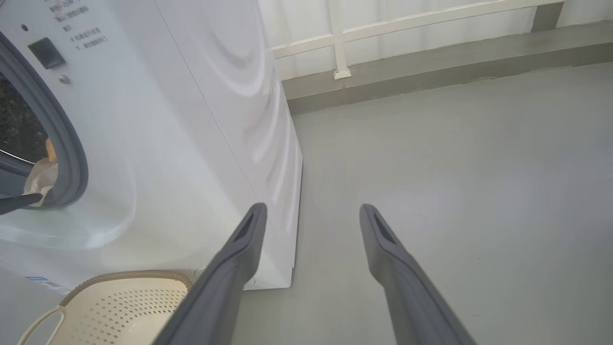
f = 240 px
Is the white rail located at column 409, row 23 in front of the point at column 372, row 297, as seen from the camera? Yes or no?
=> no
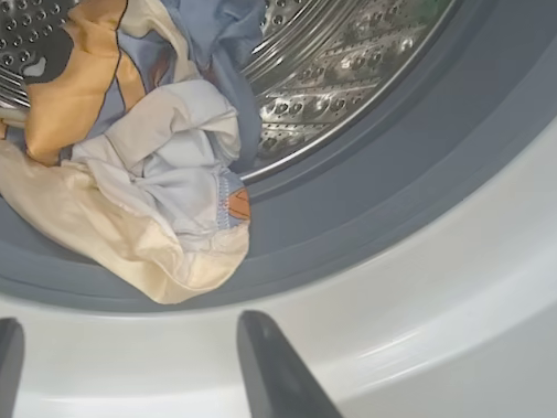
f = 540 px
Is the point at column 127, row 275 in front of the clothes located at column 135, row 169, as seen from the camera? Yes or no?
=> yes
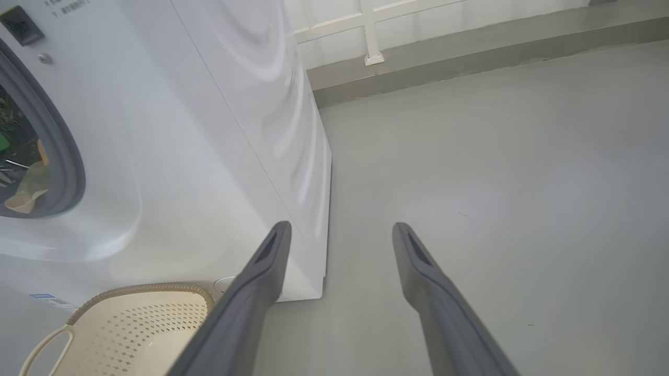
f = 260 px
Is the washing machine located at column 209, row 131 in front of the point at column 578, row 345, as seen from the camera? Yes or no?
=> yes
